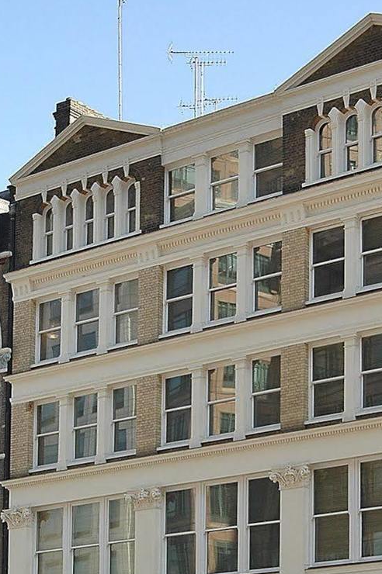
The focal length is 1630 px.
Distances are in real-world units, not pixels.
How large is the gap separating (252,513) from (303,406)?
317 centimetres

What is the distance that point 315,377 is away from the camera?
41736mm

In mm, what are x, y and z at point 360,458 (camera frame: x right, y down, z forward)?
(4191, 4215, 39929)

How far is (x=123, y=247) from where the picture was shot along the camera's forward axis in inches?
1834

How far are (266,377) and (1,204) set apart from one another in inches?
544

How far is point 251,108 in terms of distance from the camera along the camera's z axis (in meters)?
44.4

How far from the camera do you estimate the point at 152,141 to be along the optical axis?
4663cm

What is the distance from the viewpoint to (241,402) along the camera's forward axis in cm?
4293

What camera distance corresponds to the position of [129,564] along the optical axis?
4452 centimetres

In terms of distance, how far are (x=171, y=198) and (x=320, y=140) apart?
5329mm

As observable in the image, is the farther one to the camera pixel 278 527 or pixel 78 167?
pixel 78 167

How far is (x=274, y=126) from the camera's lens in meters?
44.0

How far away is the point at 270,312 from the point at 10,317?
10.4 meters

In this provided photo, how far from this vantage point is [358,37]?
42433 mm

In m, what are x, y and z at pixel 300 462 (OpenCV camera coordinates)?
(2.77, 4.45, 41.01)

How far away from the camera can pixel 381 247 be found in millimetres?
41251

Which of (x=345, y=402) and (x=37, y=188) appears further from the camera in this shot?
(x=37, y=188)

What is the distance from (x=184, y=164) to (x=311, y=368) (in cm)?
777

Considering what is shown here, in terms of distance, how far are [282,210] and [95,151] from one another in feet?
25.7

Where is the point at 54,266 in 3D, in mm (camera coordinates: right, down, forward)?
(-4034, -602, 48390)
